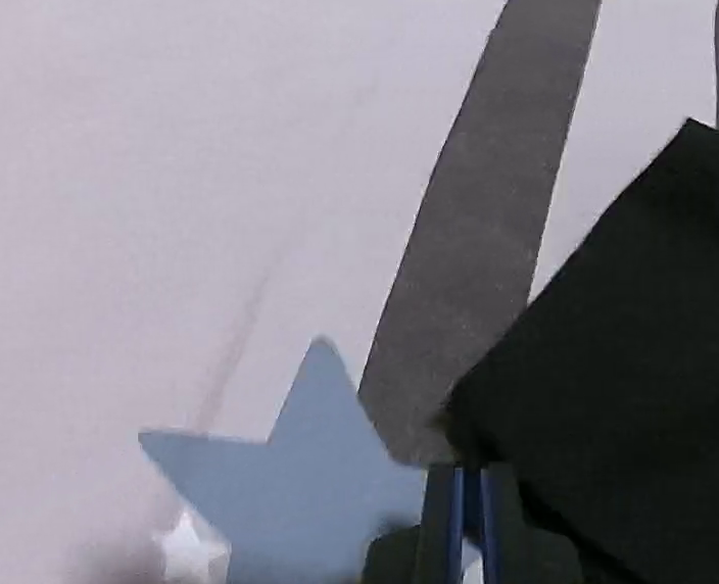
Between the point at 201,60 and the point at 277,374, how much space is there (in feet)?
0.438

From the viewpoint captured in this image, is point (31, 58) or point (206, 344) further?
point (31, 58)

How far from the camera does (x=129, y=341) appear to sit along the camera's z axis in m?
0.187

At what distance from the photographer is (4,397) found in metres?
0.177

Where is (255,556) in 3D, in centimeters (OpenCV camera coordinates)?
(-3.1, 7.2, 16.2)

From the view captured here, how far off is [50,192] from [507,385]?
0.172 metres

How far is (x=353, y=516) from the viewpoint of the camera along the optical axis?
0.168m

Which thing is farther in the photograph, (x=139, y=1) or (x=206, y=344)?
(x=139, y=1)

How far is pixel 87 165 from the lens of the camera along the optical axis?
213mm

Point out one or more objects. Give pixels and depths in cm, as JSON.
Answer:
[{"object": "bed", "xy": [129, 105], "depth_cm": 22.5}]

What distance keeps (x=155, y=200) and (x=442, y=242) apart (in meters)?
0.099

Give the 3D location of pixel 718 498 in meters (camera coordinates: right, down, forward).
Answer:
(0.103, 0.061, 0.154)

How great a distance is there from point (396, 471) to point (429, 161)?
0.108 metres

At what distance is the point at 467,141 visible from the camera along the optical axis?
8.81 inches

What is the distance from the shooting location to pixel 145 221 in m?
0.204

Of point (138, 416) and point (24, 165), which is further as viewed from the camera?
point (24, 165)

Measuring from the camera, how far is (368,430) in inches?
7.01

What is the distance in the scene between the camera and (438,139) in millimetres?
224
